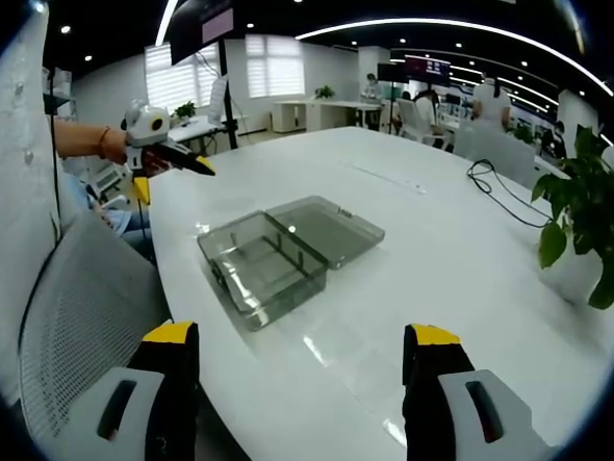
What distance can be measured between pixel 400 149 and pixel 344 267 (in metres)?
0.76

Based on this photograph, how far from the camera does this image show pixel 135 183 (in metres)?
0.23

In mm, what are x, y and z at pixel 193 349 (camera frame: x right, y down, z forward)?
(-54, 57, 85)

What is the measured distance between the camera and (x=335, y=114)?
3.79 meters

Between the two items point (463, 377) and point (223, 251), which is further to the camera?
point (223, 251)

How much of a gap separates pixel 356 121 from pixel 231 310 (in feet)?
14.95

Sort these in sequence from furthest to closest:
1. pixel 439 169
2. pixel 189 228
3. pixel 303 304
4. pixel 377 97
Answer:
pixel 377 97 > pixel 439 169 > pixel 189 228 > pixel 303 304

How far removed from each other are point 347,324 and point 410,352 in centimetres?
15.3

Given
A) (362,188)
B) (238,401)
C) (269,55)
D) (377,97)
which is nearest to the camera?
(238,401)

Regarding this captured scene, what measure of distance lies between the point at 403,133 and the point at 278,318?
2.44 metres

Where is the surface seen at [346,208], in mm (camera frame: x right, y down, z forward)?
(78, -44, 435)

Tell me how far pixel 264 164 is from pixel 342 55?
6.61m

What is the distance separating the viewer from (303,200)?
0.40 meters

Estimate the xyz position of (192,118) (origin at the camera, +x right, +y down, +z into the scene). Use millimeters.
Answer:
(-1907, -1878, 2970)

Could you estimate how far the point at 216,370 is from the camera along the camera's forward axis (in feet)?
0.59

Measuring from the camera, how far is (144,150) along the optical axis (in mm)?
286

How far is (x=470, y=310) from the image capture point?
22.1 cm

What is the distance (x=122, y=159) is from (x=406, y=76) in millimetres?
2918

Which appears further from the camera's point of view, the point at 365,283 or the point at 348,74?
the point at 348,74

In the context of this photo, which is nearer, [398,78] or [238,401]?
[238,401]

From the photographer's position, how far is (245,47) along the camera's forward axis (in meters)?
3.65

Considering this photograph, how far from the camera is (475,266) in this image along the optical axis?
284 mm

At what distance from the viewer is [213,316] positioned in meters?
0.24
